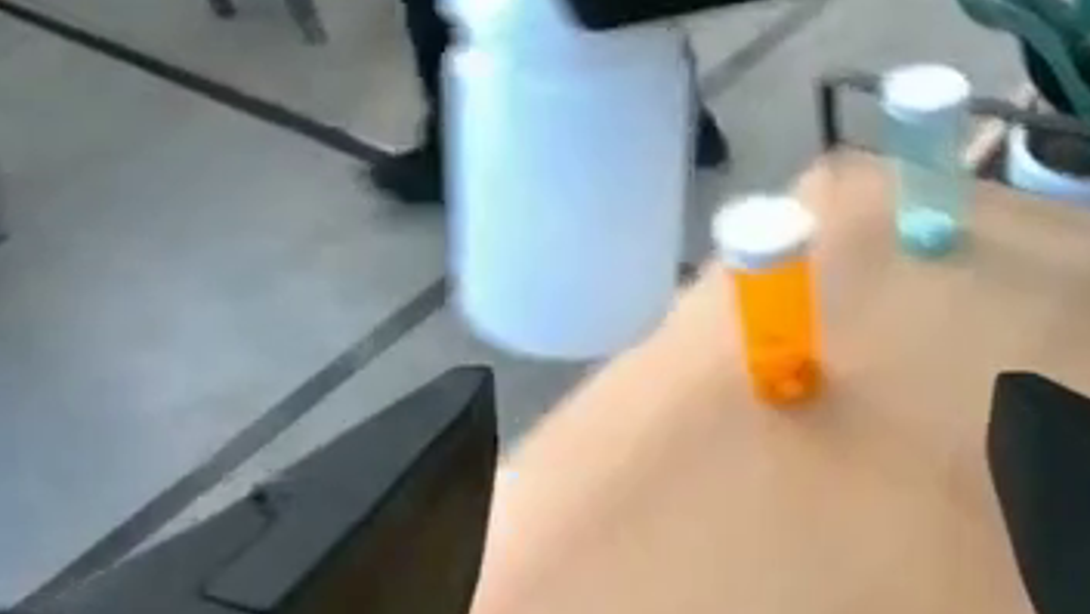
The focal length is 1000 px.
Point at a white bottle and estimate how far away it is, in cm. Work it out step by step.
Pixel: (566, 97)
Edges: (444, 125), (688, 115)
Size in pixels = sqrt((688 - 444)^2 + (125 - 115)^2) = 244 px
Physical size: about 3.1 cm
Distance = focal length * physical size / size in pixels = 1000 * 3.1 / 244 = 12.7 cm
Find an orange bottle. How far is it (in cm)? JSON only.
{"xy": [767, 226], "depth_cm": 28.4}
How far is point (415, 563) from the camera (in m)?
0.08
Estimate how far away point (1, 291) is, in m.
2.40
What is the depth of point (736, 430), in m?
0.30
